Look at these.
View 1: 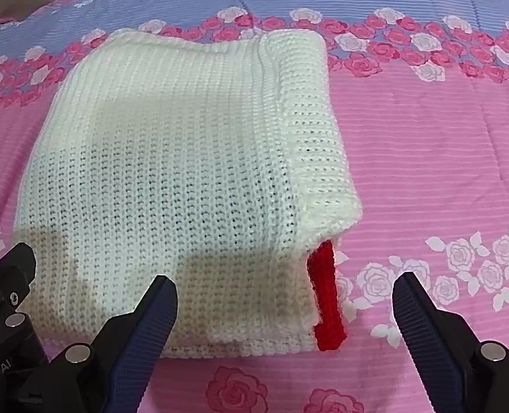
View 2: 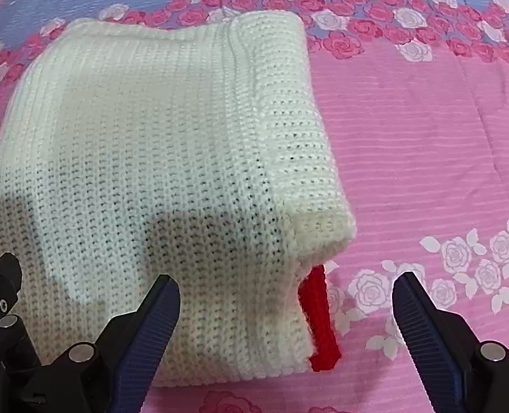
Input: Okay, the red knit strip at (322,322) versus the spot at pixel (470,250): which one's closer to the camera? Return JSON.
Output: {"result": "red knit strip at (322,322)"}
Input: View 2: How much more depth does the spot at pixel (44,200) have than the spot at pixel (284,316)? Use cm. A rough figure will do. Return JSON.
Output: {"result_cm": 3}
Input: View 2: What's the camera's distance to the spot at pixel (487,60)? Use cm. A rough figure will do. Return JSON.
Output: {"result_cm": 28}
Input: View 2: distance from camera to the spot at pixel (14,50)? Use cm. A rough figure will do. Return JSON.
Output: {"result_cm": 34}
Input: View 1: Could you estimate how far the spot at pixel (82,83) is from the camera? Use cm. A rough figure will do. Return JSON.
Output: {"result_cm": 24}
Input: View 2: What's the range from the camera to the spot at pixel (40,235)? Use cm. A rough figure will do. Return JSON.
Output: {"result_cm": 17}
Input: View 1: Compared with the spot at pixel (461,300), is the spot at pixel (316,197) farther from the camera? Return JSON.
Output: {"result": false}
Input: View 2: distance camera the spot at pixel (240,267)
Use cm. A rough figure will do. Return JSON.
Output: {"result_cm": 15}
